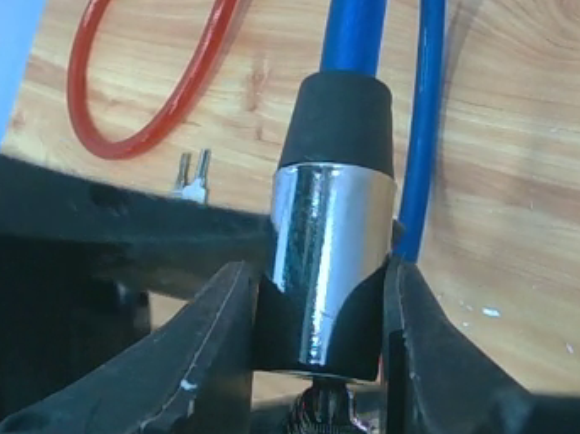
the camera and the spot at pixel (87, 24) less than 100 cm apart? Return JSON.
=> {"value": true}
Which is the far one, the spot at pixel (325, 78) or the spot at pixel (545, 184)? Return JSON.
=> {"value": "spot at pixel (545, 184)"}
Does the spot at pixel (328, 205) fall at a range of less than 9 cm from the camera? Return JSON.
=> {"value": false}
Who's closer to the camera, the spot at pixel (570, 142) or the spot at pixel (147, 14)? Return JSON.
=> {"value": "spot at pixel (570, 142)"}
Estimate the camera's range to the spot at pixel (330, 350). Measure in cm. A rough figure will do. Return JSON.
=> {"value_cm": 13}
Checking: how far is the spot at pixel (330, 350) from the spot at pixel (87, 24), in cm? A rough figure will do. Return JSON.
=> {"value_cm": 52}
